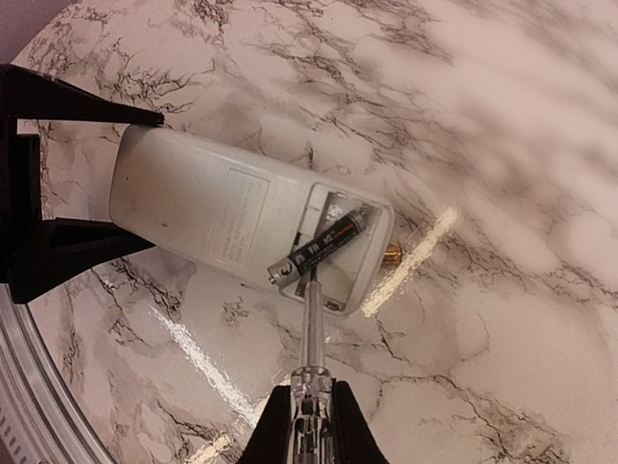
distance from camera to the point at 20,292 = 11 cm
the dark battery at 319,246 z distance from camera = 12 cm
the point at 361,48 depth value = 23 cm
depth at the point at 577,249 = 17 cm
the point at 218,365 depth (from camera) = 18 cm
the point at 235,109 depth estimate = 23 cm
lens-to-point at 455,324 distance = 17 cm
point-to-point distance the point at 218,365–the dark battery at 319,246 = 11 cm
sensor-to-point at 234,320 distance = 19 cm
